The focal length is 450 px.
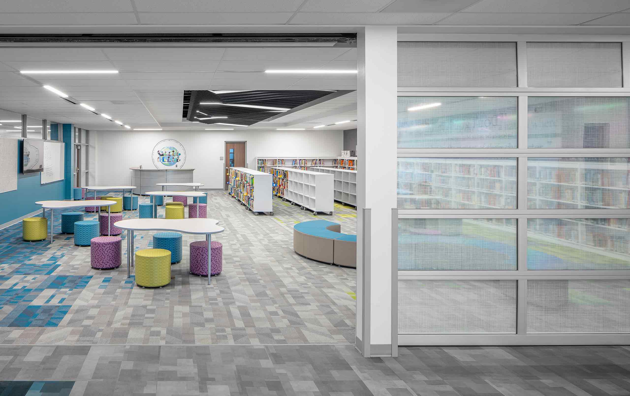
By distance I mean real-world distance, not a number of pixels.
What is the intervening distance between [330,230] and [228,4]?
564 centimetres

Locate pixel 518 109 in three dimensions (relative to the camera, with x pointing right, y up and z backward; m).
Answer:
(1.84, 0.80, -4.03)

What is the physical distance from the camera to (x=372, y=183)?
3.86 meters

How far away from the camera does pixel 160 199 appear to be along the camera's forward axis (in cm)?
1555

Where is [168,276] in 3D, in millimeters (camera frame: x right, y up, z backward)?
(-1947, -1040, -5949)

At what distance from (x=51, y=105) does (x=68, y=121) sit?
16.3 ft

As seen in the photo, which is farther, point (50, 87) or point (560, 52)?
point (50, 87)

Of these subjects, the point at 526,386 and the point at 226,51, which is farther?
the point at 226,51

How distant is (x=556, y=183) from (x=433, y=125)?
1269 mm

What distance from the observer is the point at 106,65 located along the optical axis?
548 centimetres

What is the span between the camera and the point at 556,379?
11.3 ft

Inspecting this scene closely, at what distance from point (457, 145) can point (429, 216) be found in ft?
2.29

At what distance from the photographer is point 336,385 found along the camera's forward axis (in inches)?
130

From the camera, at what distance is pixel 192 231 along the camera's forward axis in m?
5.96

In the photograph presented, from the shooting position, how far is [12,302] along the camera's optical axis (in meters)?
5.13

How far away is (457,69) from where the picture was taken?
400 cm

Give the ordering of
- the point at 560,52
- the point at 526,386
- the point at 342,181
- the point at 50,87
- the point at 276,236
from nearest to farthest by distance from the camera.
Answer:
1. the point at 526,386
2. the point at 560,52
3. the point at 50,87
4. the point at 276,236
5. the point at 342,181

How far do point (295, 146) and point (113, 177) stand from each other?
9009 millimetres

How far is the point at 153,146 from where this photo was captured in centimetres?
2184

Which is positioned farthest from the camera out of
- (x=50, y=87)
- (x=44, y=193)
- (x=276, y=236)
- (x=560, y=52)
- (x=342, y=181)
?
(x=342, y=181)

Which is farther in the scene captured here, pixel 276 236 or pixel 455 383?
pixel 276 236

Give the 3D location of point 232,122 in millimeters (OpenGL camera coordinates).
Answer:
(-3405, 3111, -18438)

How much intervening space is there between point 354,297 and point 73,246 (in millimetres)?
5700
